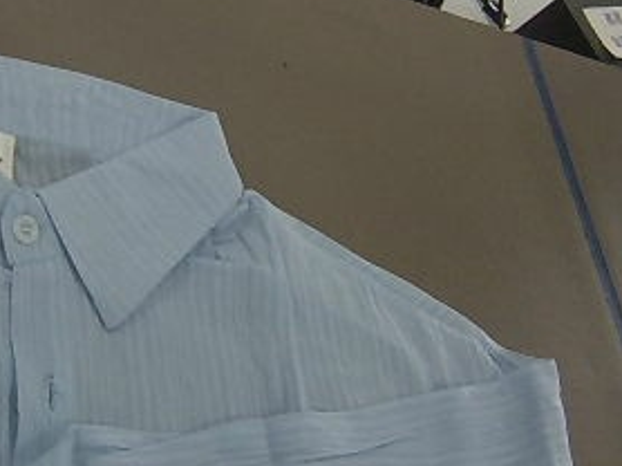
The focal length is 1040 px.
What's the distance to the surface at 74,272 from the camera position? (Unit: m) Return JSON.
Answer: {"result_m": 0.408}
need distance the surface at 540,126 to the surface at 569,390
(Unit: m) Return JSON.
Answer: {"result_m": 0.182}
Range to the surface at 560,359? (Unit: m) Return JSON.
Answer: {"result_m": 0.579}
Tell me the depth offset from the surface at 240,462 to the surface at 540,126. (Unit: m) Return JSON.
Answer: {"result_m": 0.259}
How far back from the lens is the surface at 488,191? (Unit: m) Return JSON.
Answer: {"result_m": 0.610}
distance camera the surface at 526,299
(Unit: m) Return JSON.
Answer: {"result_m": 0.583}
how far apart the surface at 240,462 and the surface at 74,272
(Unit: m) Return JSON.
Answer: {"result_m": 0.100}
